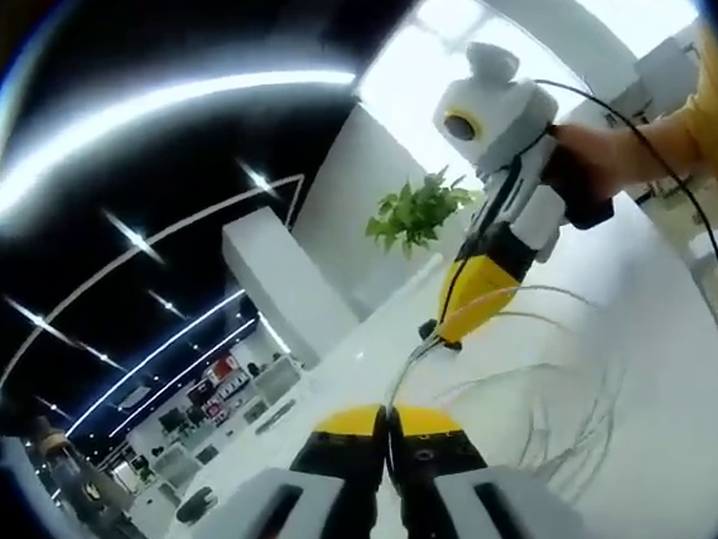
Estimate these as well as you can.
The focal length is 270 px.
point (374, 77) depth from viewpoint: 221.2 centimetres
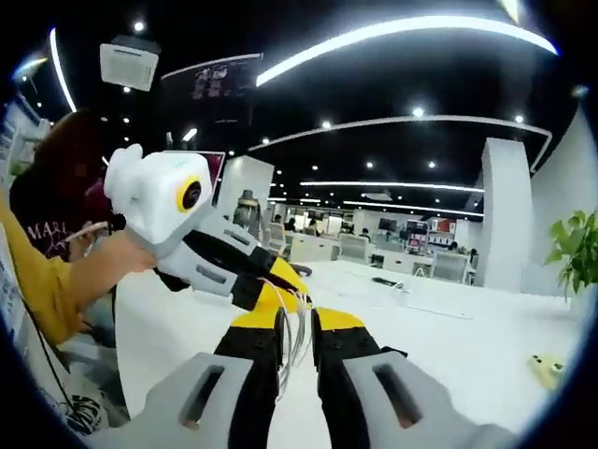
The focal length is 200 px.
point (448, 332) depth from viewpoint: 27.7 centimetres
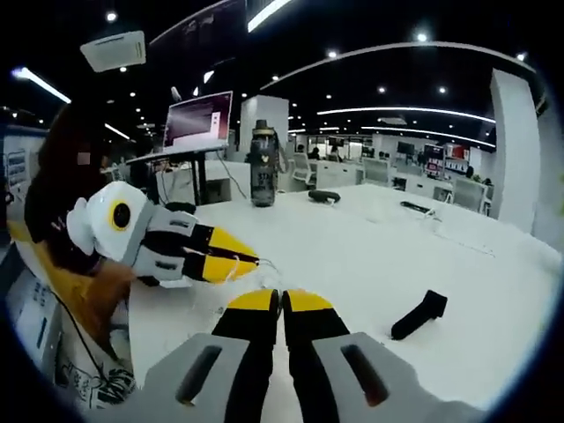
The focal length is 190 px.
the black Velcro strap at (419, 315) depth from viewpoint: 11.7 centimetres
